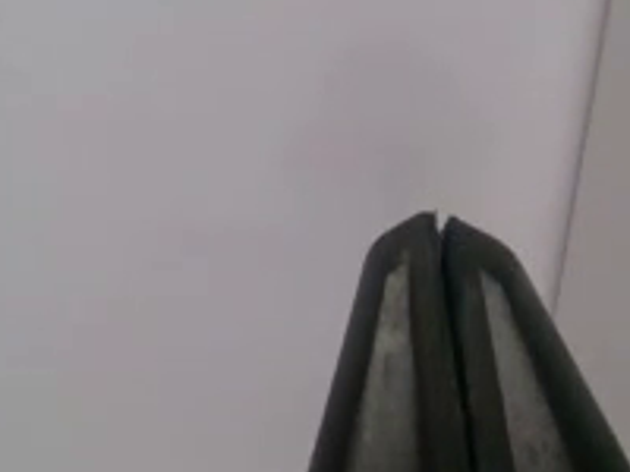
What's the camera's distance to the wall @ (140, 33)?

Around 0.569 meters.

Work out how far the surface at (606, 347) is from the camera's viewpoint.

I'd estimate 0.568 meters.

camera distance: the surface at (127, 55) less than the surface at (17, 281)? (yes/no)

Yes

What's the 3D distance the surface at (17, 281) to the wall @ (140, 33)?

I get 0.198 meters.

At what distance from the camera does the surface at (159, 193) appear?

0.631 meters, roughly.

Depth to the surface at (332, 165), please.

0.622 meters from the camera.

